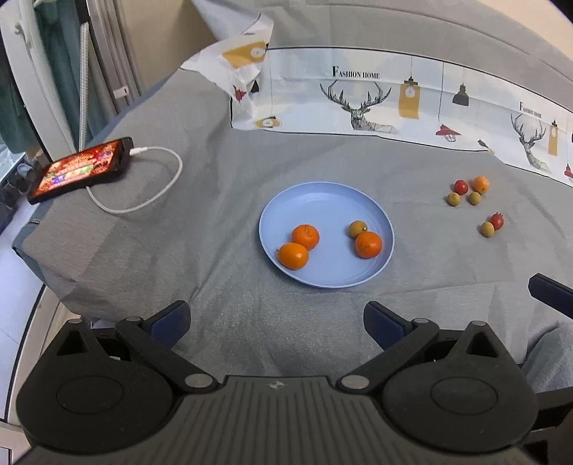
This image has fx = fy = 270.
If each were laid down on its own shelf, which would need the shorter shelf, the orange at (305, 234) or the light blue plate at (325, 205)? the orange
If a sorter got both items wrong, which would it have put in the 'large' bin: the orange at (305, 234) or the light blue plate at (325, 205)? the orange
